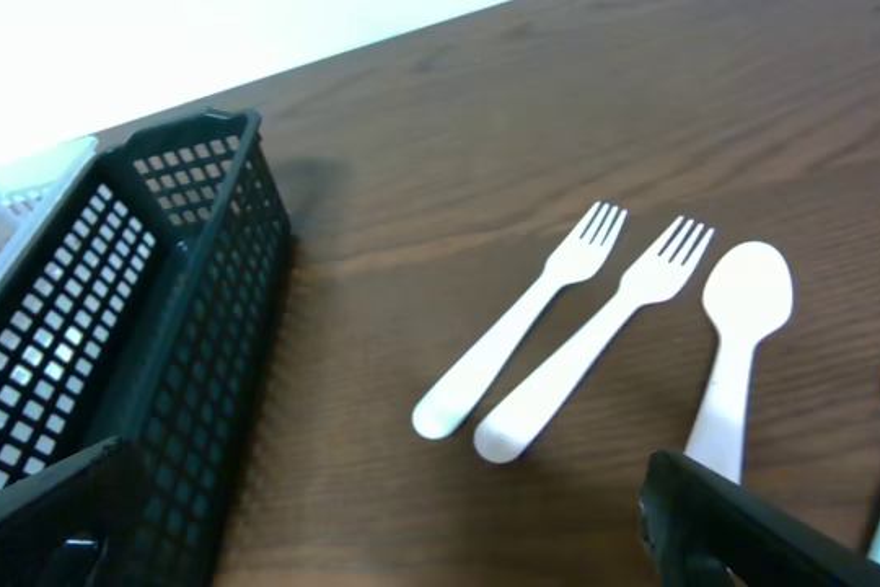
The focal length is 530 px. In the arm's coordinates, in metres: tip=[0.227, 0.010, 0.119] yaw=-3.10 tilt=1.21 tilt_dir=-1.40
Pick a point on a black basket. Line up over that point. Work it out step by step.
Black basket: at (111, 344)
Where the gripper would land: below the image
Gap right in the image ≈ -0.214 m
Gap up in the image ≈ 0.155 m
Image right, in the arm's axes = (cos(yaw), sin(yaw)) = (cos(-3.10), sin(-3.10)) = (-0.999, -0.042)
Image up, in the arm's axes = (-sin(yaw), cos(yaw)) = (0.042, -0.999)
Move = gap right × image right + gap up × image up = -0.214 × (-0.999, -0.042) + 0.155 × (0.042, -0.999) = (0.220, -0.146) m
Target = tip + move = (0.227, 0.010) + (0.220, -0.146) = (0.447, -0.136) m
Length of the move = √(0.220² + (-0.146)²) = 0.264 m
Lined up before the move (within 0.02 m)? 0.264 ≥ 0.02, so no
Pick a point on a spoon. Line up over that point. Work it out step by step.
Spoon: at (748, 292)
Where the gripper would land: below the image
Gap right in the image ≈ 0.128 m
Gap up in the image ≈ 0.127 m
Image right, in the arm's axes = (cos(yaw), sin(yaw)) = (cos(-3.10), sin(-3.10)) = (-0.999, -0.042)
Image up, in the arm's axes = (-sin(yaw), cos(yaw)) = (0.042, -0.999)
Move = gap right × image right + gap up × image up = 0.128 × (-0.999, -0.042) + 0.127 × (0.042, -0.999) = (-0.123, -0.132) m
Target = tip + move = (0.227, 0.010) + (-0.123, -0.132) = (0.104, -0.122) m
Length of the move = √((-0.123)² + (-0.132)²) = 0.180 m
Lined up before the move (within 0.02 m)? 0.180 ≥ 0.02, so no
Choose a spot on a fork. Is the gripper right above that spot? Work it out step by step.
Fork: at (654, 278)
Where the gripper would land: below the image
Gap right in the image ≈ 0.093 m
Gap up in the image ≈ 0.146 m
Image right, in the arm's axes = (cos(yaw), sin(yaw)) = (cos(-3.10), sin(-3.10)) = (-0.999, -0.042)
Image up, in the arm's axes = (-sin(yaw), cos(yaw)) = (0.042, -0.999)
Move = gap right × image right + gap up × image up = 0.093 × (-0.999, -0.042) + 0.146 × (0.042, -0.999) = (-0.087, -0.150) m
Target = tip + move = (0.227, 0.010) + (-0.087, -0.150) = (0.140, -0.140) m
Length of the move = √((-0.087)² + (-0.150)²) = 0.173 m
Lined up (within 0.02 m)? 0.173 ≥ 0.02, so no
